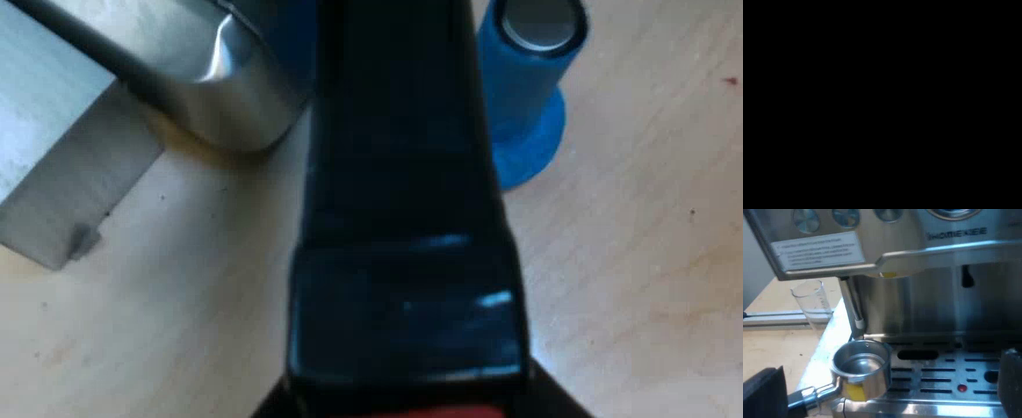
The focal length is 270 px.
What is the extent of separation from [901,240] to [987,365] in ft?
0.696

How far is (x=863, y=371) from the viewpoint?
11.36 inches

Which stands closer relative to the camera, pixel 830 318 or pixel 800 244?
pixel 800 244

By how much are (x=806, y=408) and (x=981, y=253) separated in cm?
20.5

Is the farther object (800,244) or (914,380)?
(914,380)

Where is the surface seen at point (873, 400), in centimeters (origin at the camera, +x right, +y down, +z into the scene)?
(-1.6, 9.9, 32.2)

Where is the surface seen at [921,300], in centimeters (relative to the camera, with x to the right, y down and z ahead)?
(4.8, -2.3, 35.9)

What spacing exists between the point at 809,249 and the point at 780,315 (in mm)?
393

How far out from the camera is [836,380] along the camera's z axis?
26.2 centimetres

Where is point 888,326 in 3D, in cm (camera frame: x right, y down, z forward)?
(0.3, 1.2, 39.8)

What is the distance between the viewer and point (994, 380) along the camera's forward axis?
31.5 cm

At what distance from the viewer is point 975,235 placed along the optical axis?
0.600ft

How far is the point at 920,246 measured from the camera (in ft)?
0.636

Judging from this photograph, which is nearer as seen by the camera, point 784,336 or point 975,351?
point 975,351

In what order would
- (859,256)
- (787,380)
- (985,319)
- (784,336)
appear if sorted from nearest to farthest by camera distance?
(859,256)
(985,319)
(787,380)
(784,336)

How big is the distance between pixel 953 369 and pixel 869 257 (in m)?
0.197

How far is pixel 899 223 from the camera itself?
18.5 cm

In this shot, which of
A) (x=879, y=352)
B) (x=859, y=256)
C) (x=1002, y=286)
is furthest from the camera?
(x=1002, y=286)

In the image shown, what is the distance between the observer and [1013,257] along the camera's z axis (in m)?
0.188

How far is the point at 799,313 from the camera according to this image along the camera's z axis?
55.2 cm

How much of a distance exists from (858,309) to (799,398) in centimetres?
16.0

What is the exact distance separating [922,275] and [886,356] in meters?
0.118

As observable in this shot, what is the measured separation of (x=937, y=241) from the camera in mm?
189
